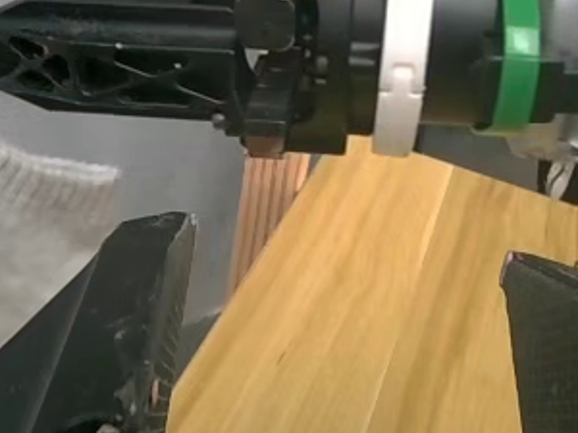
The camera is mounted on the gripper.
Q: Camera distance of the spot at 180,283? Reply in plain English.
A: From the lens, the spot at 180,283 is about 0.09 m away.
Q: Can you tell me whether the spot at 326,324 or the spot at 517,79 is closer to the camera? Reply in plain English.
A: Comparing how far the spot at 326,324 and the spot at 517,79 are from the camera, the nearer is the spot at 517,79.
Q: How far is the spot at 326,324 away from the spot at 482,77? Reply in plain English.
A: The distance separating the spot at 326,324 and the spot at 482,77 is roughly 0.33 m.
